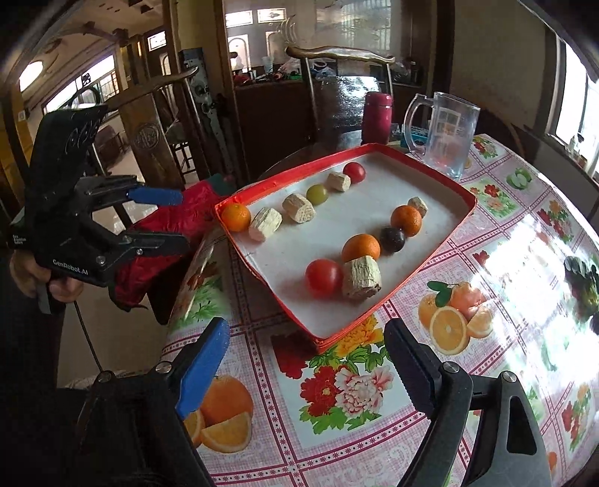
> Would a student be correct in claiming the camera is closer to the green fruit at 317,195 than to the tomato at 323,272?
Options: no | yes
no
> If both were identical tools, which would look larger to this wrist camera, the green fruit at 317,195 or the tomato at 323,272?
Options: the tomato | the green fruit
the tomato
